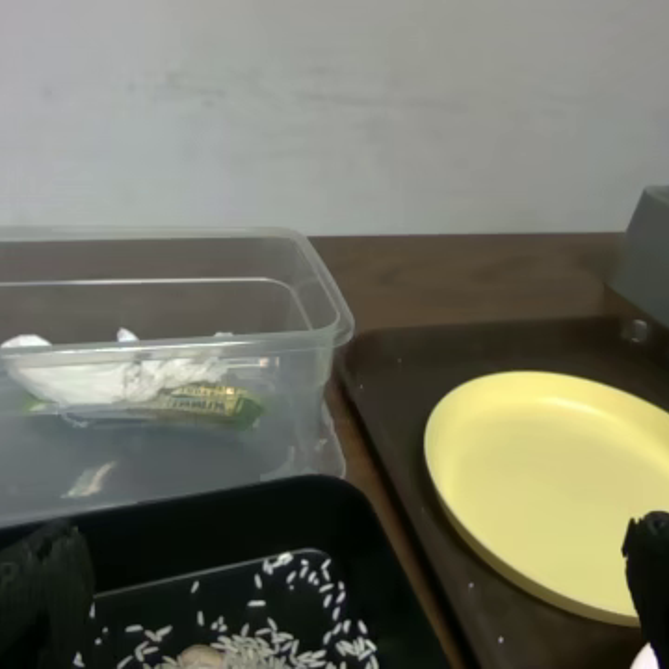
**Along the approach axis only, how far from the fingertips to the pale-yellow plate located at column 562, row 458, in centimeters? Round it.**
23 centimeters

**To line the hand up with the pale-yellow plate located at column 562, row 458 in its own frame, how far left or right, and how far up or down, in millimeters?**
127 millimeters to the right, then 157 millimeters down

